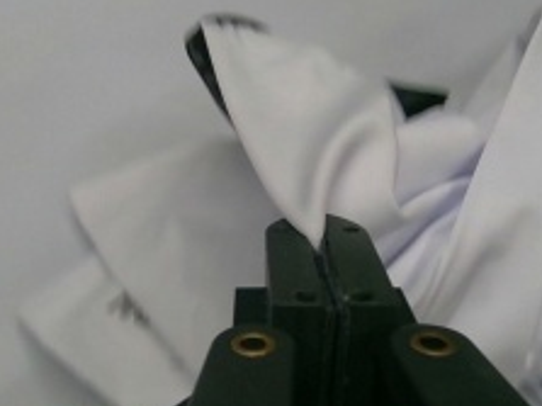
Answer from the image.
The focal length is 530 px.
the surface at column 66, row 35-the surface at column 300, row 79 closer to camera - The surface at column 300, row 79.
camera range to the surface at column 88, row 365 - 6.9 in.
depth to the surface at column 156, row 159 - 9.5 in.
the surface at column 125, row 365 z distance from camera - 6.9 in.
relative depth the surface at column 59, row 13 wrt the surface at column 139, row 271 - 4.5 in.
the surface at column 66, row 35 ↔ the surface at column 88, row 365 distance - 8.0 in.
